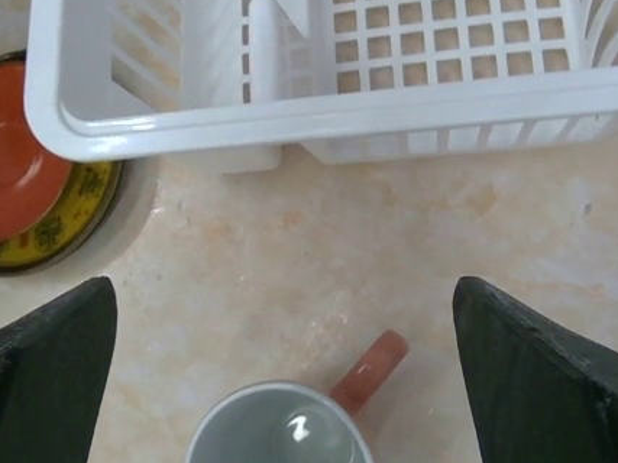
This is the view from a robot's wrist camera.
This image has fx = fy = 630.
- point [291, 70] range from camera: 31 cm.
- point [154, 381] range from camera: 38 cm.
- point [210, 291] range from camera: 38 cm.
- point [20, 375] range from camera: 10 cm.
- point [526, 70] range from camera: 36 cm.
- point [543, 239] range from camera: 35 cm.
